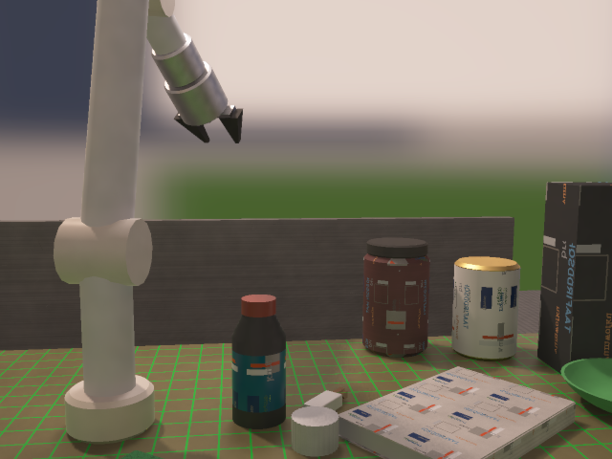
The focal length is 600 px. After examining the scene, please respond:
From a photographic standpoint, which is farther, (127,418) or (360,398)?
(360,398)

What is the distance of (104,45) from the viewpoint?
500 mm

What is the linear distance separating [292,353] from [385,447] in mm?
260

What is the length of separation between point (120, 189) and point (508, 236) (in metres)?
0.743

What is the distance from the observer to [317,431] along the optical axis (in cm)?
46.6

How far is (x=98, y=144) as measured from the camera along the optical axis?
49.0 cm

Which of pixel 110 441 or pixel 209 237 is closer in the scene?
pixel 110 441

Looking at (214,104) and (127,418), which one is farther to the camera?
(214,104)

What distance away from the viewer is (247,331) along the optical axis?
20.10 inches

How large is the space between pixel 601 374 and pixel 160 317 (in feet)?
2.140

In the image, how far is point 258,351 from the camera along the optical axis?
50.6 centimetres

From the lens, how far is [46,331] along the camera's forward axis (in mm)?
964

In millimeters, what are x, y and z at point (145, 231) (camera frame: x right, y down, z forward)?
(-135, 2, 509)

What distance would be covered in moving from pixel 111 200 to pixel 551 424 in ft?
1.329

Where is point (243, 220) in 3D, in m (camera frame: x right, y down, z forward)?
(-0.102, -0.015, 0.980)

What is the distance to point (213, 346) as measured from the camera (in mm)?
736

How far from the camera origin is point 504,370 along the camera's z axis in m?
0.659
